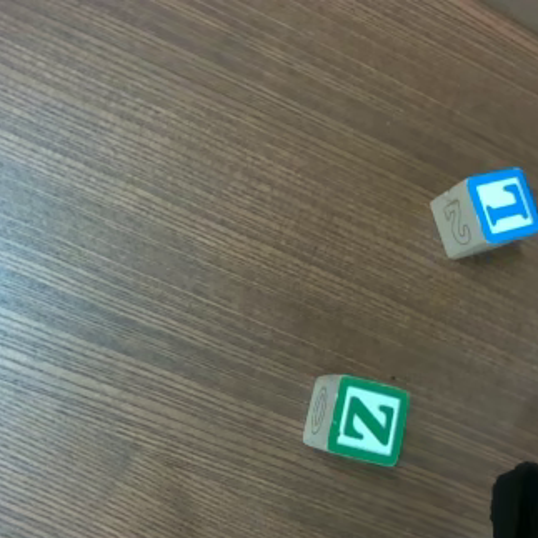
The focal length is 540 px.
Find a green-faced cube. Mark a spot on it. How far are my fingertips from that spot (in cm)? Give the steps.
Where the fingertips would meet: at (243, 492), depth ≈ 9.5 cm
Green-faced cube: at (355, 418), depth ≈ 20.8 cm
Ahead = object depth − fingertip depth = 20.8 − 9.5 = 11.3 cm
Right of the fingertips ≈ 4.2 cm
Down from the fingertips ≈ 1.1 cm
Total distance = √(ahead² + right² + down²) = √(11.3² + 4.2² + 1.1²) = 12.1 cm
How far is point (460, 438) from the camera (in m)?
0.25
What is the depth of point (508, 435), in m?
0.25
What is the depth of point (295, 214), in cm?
25.3
